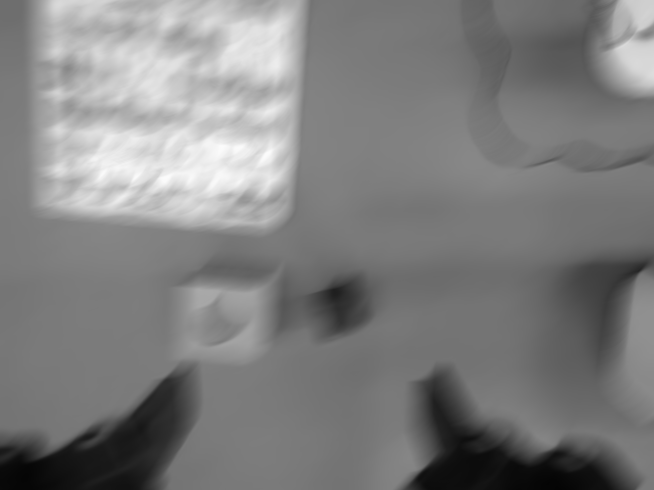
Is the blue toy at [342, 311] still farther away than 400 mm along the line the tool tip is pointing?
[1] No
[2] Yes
1
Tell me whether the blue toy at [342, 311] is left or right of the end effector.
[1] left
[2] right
2
